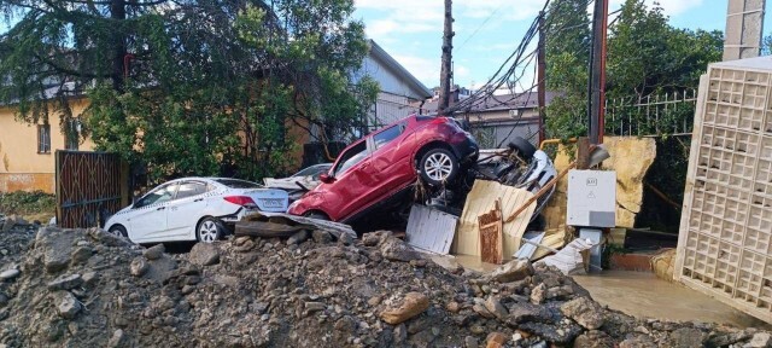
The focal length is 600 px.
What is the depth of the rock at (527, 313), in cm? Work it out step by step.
Opposite edges: (508, 315), (551, 311)
Physical size ~ 35.1 cm
Size in pixels = sqrt((551 - 508)**2 + (315 - 311)**2) = 43 px
Distance = focal length * physical size / size in pixels = 600 * 35.1 / 43 = 489.8 cm
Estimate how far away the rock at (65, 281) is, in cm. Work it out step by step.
Opposite edges: (47, 287), (82, 279)
Physical size ~ 30.5 cm
Size in pixels = sqrt((82 - 47)**2 + (287 - 279)**2) = 36 px
Distance = focal length * physical size / size in pixels = 600 * 30.5 / 36 = 508.3 cm
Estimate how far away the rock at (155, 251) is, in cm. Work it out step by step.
Opposite edges: (143, 256), (165, 247)
Physical size ~ 21.9 cm
Size in pixels = sqrt((165 - 143)**2 + (256 - 247)**2) = 24 px
Distance = focal length * physical size / size in pixels = 600 * 21.9 / 24 = 547.5 cm
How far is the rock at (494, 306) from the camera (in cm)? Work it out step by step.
Opposite edges: (487, 297), (505, 319)
Physical size ~ 23.7 cm
Size in pixels = sqrt((505 - 487)**2 + (319 - 297)**2) = 28 px
Distance = focal length * physical size / size in pixels = 600 * 23.7 / 28 = 507.9 cm
